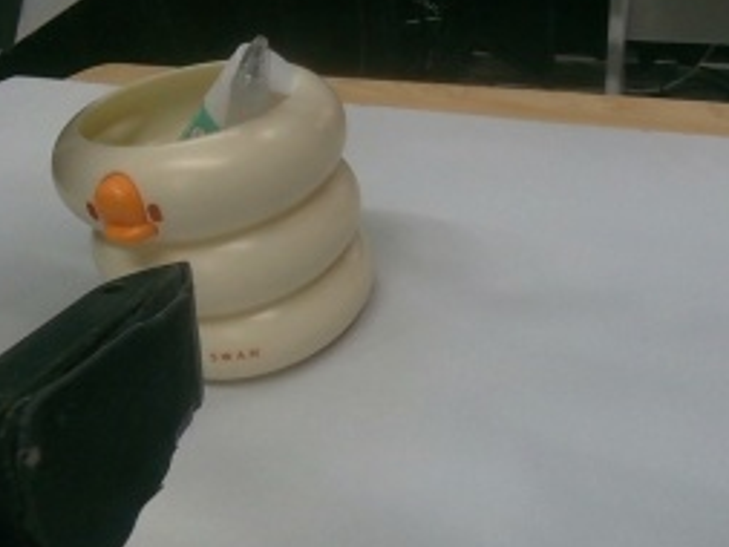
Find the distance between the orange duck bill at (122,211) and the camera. 19.6 cm
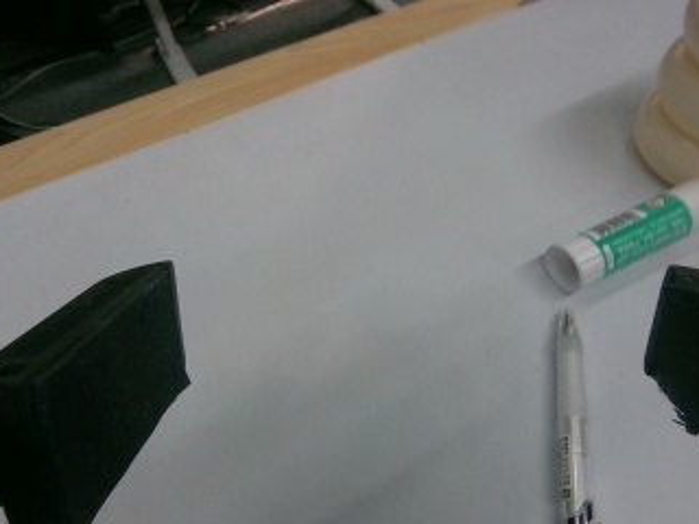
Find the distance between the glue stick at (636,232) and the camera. 22.3 cm
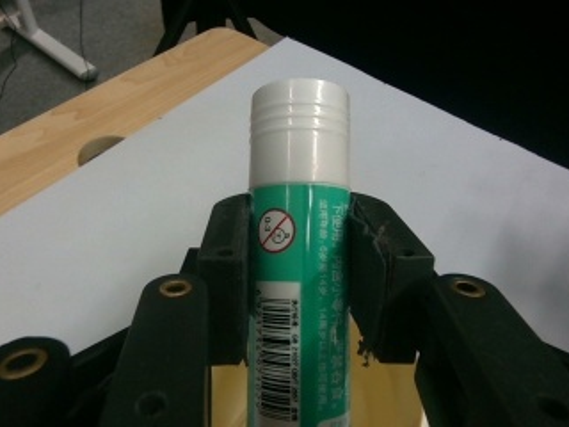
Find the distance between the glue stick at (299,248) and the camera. 9.0 cm
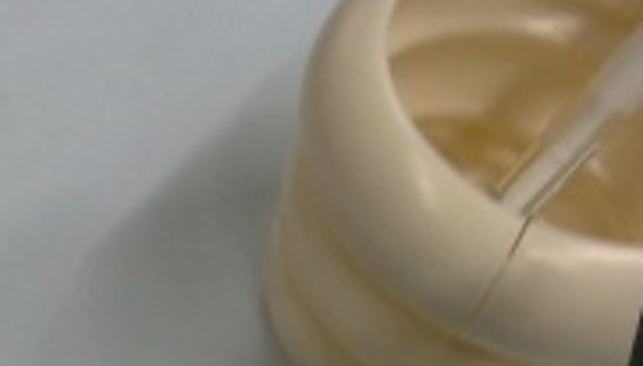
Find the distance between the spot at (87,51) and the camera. 27.2 cm
